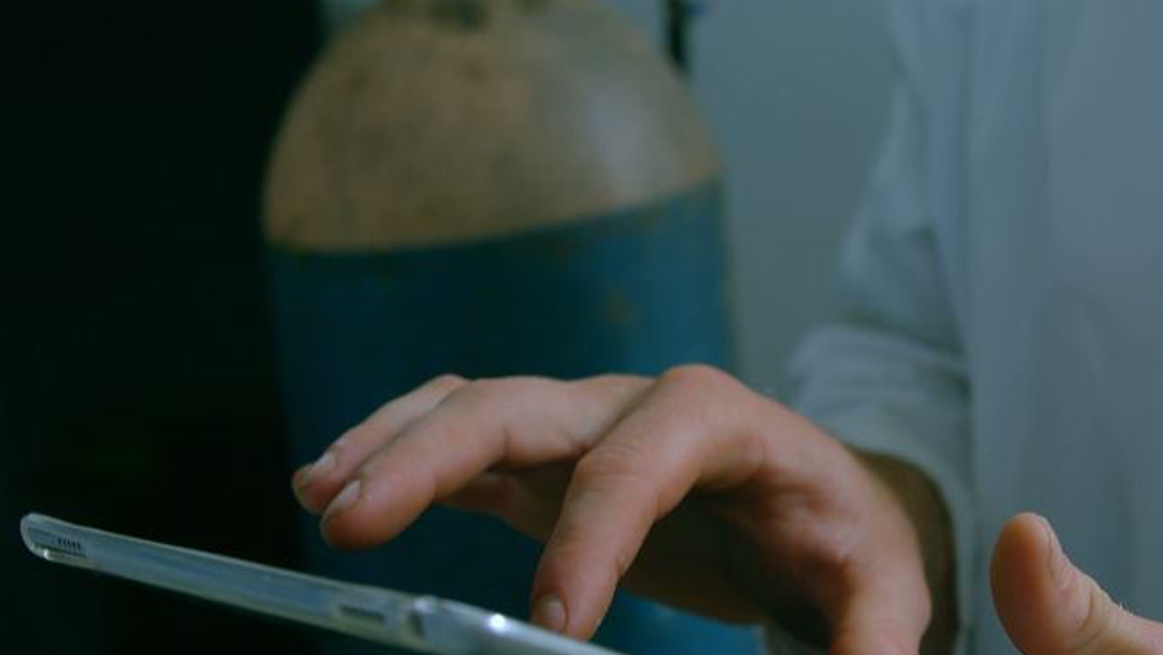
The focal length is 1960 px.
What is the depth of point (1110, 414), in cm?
76.0
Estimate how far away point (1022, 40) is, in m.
0.78
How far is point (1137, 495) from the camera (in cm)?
75.9
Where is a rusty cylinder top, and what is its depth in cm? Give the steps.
Pixel: (480, 109)
Edges: (272, 150), (669, 70)
Size in the image = √((669 - 272)² + (150 - 70)²) = 405 px
True size ≈ 19.9 cm
Distance from the camera = focal length · true size / size in the image = 1960 · 19.9 / 405 = 96.3 cm
